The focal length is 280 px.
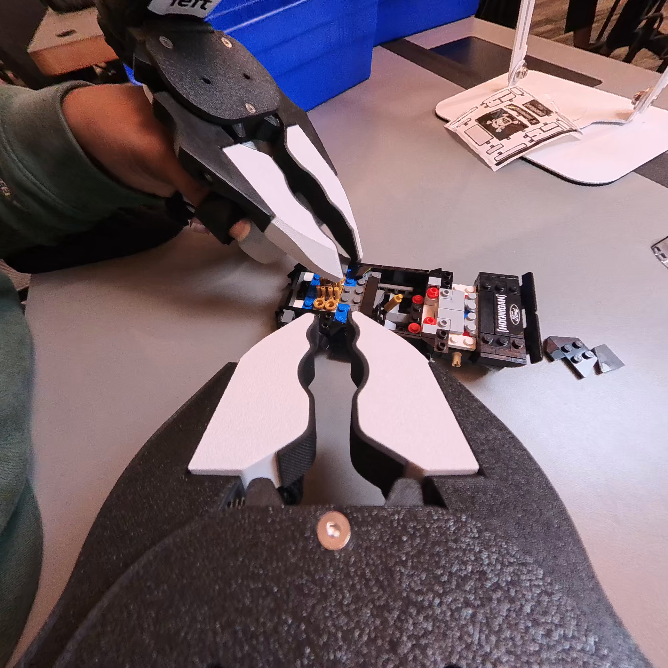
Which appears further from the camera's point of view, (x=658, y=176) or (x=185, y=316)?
(x=658, y=176)

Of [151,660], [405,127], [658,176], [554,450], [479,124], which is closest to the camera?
[151,660]

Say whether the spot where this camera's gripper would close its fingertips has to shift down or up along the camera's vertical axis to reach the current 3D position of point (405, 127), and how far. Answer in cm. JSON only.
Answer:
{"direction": "up", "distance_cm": 24.6}

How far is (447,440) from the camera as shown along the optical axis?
6.9 centimetres

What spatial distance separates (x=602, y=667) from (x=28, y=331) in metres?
0.359

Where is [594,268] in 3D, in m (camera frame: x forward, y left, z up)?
(0.213, -0.197, 0.050)

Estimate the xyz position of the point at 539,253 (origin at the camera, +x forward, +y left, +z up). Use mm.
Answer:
(225, -165, 65)

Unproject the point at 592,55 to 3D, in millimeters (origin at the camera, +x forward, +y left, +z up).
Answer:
(396, -365, 393)

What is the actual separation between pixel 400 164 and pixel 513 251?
0.161 meters

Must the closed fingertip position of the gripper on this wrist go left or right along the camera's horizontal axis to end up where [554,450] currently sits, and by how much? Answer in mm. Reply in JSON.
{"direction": "right", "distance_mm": 121}

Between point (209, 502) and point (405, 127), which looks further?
point (405, 127)

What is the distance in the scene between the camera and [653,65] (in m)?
1.779

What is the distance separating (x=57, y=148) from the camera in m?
0.180

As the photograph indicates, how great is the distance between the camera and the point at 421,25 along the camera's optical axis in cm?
50.4

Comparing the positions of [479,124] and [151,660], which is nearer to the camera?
[151,660]

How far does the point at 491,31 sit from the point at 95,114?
64.8 centimetres

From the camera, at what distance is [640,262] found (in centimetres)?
21.1

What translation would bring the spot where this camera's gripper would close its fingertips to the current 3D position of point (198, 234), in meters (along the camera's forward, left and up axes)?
(0.138, 0.136, 0.092)

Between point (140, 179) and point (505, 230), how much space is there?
28.4 centimetres

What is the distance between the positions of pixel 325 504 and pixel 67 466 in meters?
0.166

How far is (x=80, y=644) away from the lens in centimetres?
3.8

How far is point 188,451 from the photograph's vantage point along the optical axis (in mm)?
67

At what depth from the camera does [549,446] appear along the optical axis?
155 mm

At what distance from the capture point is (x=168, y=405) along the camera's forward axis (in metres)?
0.191

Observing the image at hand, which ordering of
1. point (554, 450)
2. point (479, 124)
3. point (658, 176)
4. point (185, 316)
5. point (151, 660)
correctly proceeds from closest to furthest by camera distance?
1. point (151, 660)
2. point (554, 450)
3. point (185, 316)
4. point (658, 176)
5. point (479, 124)

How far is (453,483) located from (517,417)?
134 millimetres

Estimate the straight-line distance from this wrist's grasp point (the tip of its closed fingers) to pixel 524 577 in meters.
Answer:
0.115
